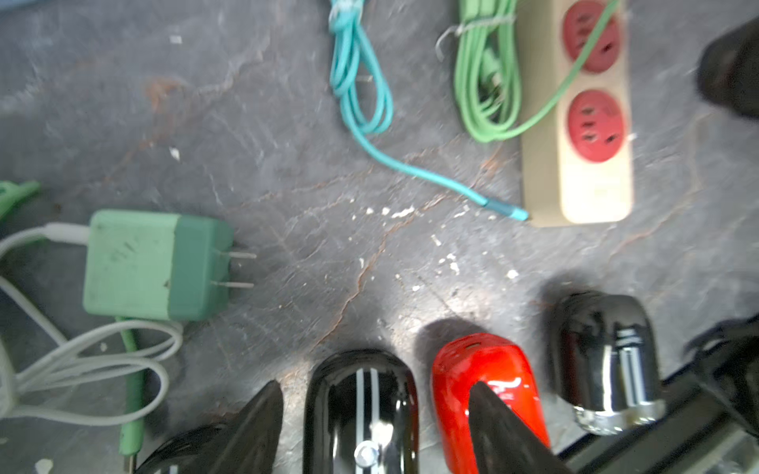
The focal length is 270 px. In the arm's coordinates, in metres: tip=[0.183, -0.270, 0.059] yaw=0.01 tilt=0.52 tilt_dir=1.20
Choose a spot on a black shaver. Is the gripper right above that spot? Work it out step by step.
Black shaver: pixel (362, 411)
Where the gripper would land: (362, 350)
Offset right in the image ≈ -0.002 m
Offset up in the image ≈ -0.022 m
Image right, in the arm's axes = (cos(yaw), sin(yaw)) = (cos(0.01), sin(0.01)) = (1.000, 0.010)
Image up, in the arm's axes = (-sin(yaw), cos(yaw)) = (-0.010, 1.000)
Move = offset right × image right + offset up × image up = -0.002 × (1.000, 0.010) + (-0.022) × (-0.010, 1.000) = (-0.002, -0.022) m
New position = tip + move = (0.183, -0.270) + (-0.002, -0.022) = (0.181, -0.292) m
Distance to move = √((-0.002)² + (-0.022)²) = 0.022 m
Lined up (within 0.02 m)? 0.022 ≥ 0.02, so no
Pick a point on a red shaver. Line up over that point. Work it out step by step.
Red shaver: pixel (484, 369)
Where the gripper would land: (362, 350)
Offset right in the image ≈ 0.059 m
Offset up in the image ≈ -0.010 m
Image right, in the arm's axes = (cos(yaw), sin(yaw)) = (cos(0.01), sin(0.01)) = (1.000, 0.010)
Image up, in the arm's axes = (-sin(yaw), cos(yaw)) = (-0.010, 1.000)
Move = offset right × image right + offset up × image up = 0.059 × (1.000, 0.010) + (-0.010) × (-0.010, 1.000) = (0.059, -0.009) m
New position = tip + move = (0.183, -0.270) + (0.059, -0.009) = (0.242, -0.279) m
Distance to move = √(0.059² + (-0.009)²) = 0.060 m
Lined up before moving (within 0.02 m)? 0.060 ≥ 0.02, so no
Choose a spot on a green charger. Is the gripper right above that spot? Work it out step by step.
Green charger: pixel (155, 264)
Where the gripper would land: (362, 350)
Offset right in the image ≈ -0.085 m
Offset up in the image ≈ 0.041 m
Image right, in the arm's axes = (cos(yaw), sin(yaw)) = (cos(0.01), sin(0.01)) = (1.000, 0.010)
Image up, in the arm's axes = (-sin(yaw), cos(yaw)) = (-0.010, 1.000)
Move = offset right × image right + offset up × image up = -0.085 × (1.000, 0.010) + 0.041 × (-0.010, 1.000) = (-0.085, 0.040) m
New position = tip + move = (0.183, -0.270) + (-0.085, 0.040) = (0.098, -0.230) m
Distance to move = √((-0.085)² + 0.040²) = 0.094 m
Lined up (within 0.02 m)? 0.094 ≥ 0.02, so no
